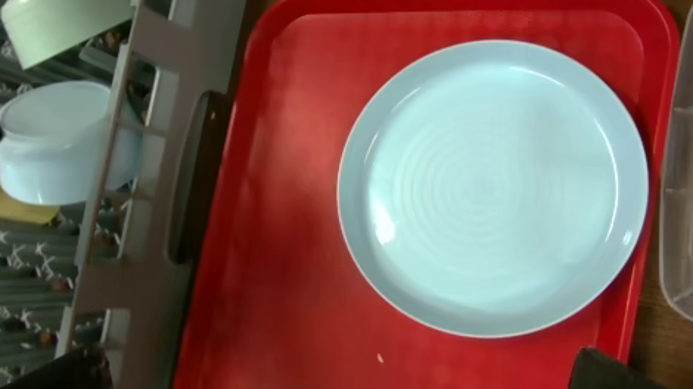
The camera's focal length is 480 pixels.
the light-blue plate est. width ... 18.6 cm
range to the light-blue plate ... 30.6 cm
